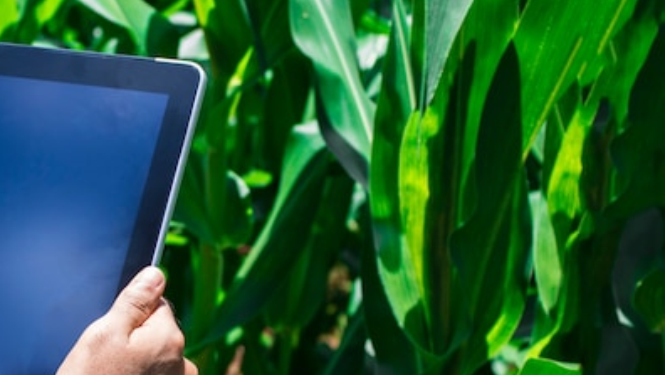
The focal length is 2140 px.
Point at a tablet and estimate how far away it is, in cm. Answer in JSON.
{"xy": [27, 219], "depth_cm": 128.9}
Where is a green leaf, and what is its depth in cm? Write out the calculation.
Position in the image: (274, 236)
Edge pixels: (193, 348), (321, 138)
Size in pixels = sqrt((321 - 193)^2 + (348 - 138)^2) = 246 px
Physical size: about 19.5 cm
Distance = focal length * physical size / size in pixels = 2140 * 19.5 / 246 = 169.6 cm
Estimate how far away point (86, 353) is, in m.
1.213
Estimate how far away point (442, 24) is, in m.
1.351
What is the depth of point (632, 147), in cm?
142.8
